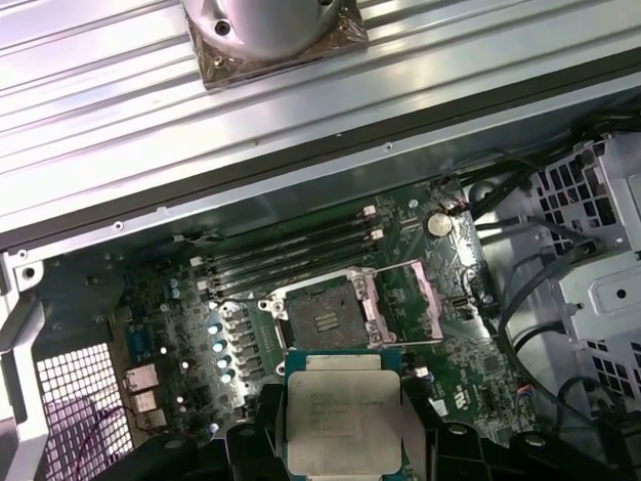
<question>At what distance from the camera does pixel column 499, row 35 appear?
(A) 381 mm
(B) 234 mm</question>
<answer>(A)</answer>
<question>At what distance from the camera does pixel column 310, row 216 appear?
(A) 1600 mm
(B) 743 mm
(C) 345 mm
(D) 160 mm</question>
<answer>(C)</answer>
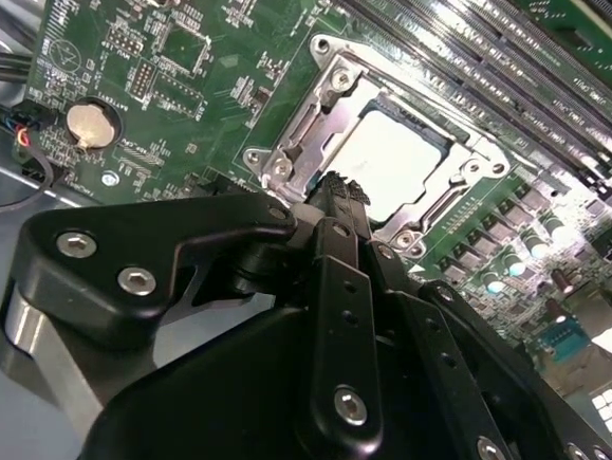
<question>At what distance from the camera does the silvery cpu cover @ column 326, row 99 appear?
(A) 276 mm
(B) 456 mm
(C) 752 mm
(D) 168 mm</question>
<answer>(D)</answer>
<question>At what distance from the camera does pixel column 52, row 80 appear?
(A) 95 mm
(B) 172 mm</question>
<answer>(B)</answer>
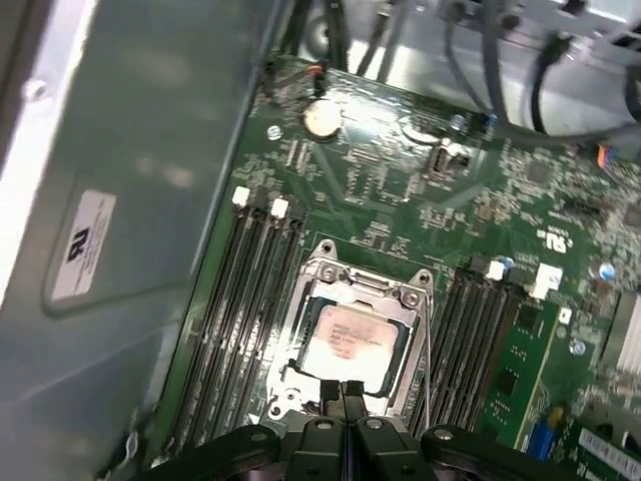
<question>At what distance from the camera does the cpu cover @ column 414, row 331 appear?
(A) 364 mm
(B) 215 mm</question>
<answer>(B)</answer>
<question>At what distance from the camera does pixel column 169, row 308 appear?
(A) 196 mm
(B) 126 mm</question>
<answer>(A)</answer>
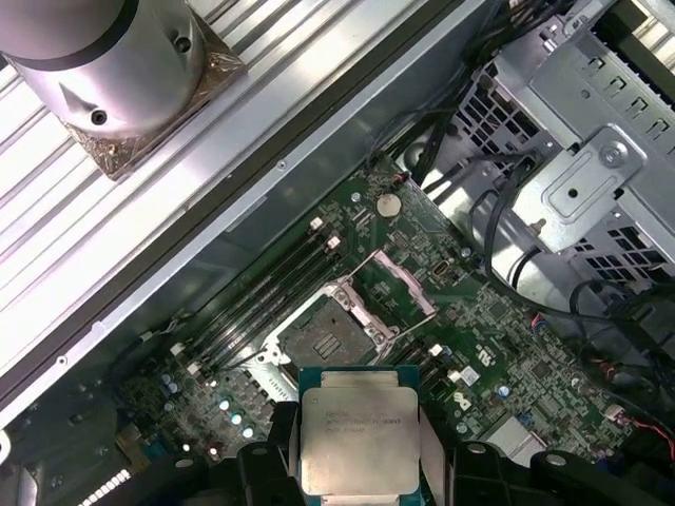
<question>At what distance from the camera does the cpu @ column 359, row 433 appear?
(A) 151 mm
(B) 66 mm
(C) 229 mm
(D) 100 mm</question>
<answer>(A)</answer>
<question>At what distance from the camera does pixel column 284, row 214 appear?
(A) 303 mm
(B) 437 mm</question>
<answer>(A)</answer>
